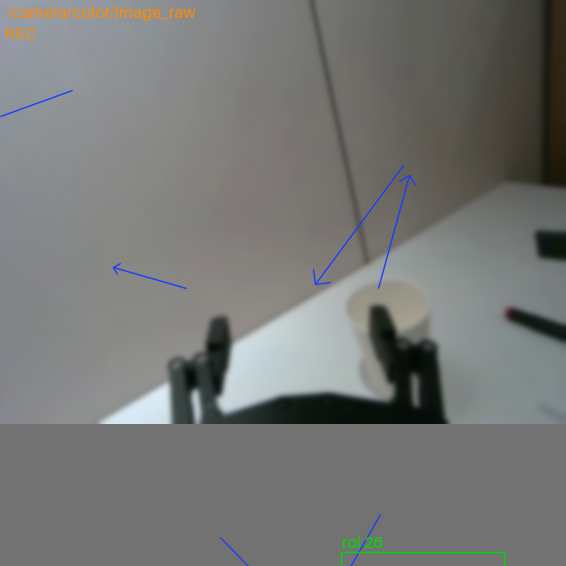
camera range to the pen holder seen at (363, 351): 356 millimeters
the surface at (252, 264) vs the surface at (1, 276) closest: the surface at (1, 276)
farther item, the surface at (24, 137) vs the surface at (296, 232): the surface at (296, 232)
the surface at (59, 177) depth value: 379 millimeters
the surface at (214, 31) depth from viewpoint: 427 millimeters
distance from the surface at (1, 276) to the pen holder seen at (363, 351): 392 millimeters
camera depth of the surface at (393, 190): 633 millimeters
